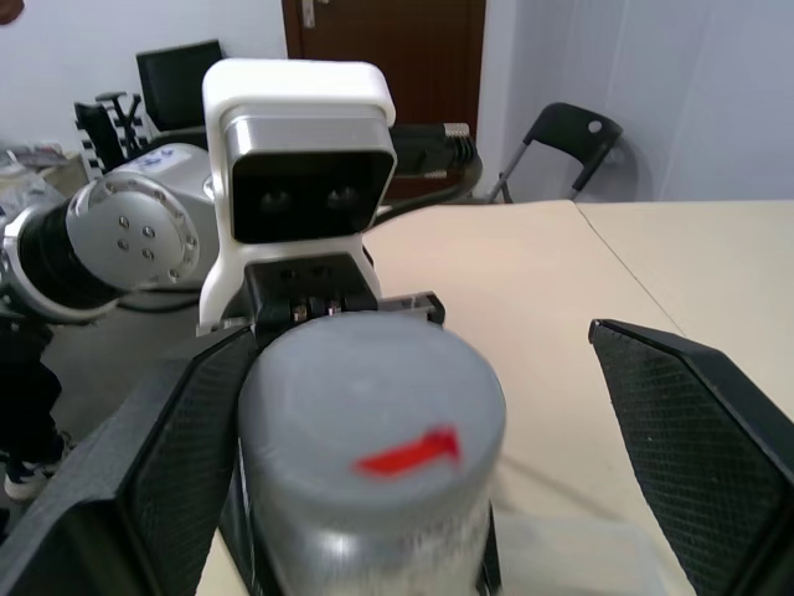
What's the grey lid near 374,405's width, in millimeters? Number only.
46
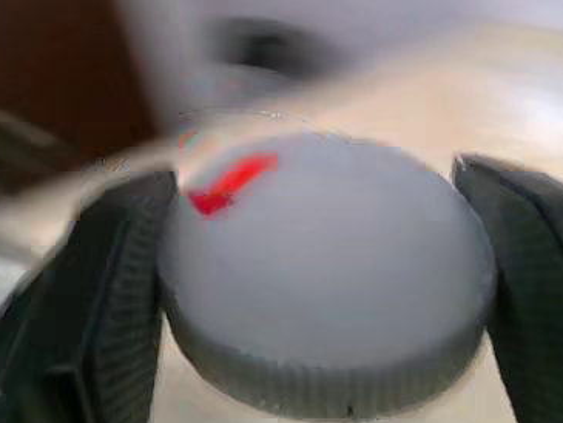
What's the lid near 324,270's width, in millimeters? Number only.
45
